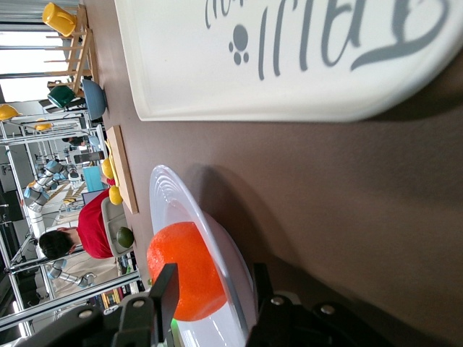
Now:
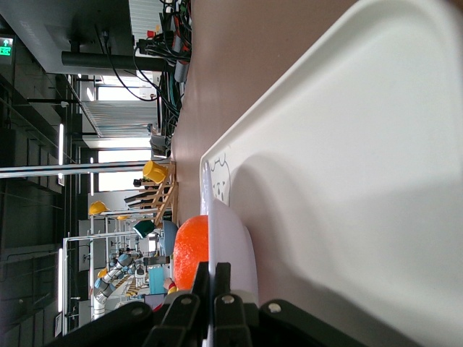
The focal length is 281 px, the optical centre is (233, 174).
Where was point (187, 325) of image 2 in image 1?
on the gripper
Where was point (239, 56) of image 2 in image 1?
out of view
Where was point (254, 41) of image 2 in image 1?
out of view
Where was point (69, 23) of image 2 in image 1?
out of view
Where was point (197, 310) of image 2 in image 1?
on the gripper
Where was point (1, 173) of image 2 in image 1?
out of view
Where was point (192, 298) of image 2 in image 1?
on the gripper
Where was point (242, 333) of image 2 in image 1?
on the gripper
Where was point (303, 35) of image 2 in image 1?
out of view
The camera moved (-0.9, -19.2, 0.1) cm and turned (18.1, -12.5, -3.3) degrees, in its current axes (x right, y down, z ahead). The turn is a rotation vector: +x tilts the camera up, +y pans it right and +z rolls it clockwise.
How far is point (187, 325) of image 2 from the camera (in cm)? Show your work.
Same point in image 1: it moves with the camera, so can't triangulate
Depth by eye ≈ 9.5 cm
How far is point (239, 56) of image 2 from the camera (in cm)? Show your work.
Same point in image 1: out of view, so can't triangulate
Depth by eye ≈ 27.1 cm
